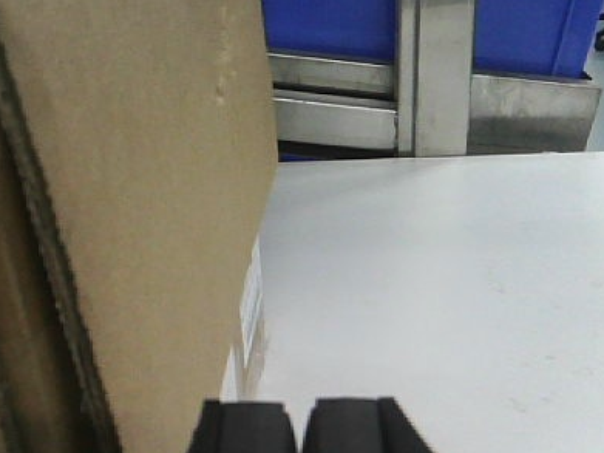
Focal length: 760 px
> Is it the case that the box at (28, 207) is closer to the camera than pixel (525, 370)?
Yes.
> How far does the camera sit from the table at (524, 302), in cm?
47.4 cm.
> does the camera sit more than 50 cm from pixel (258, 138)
No.
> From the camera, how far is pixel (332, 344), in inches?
17.5 in.
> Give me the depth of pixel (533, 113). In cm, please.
71.9 cm.
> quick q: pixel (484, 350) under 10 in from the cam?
No.
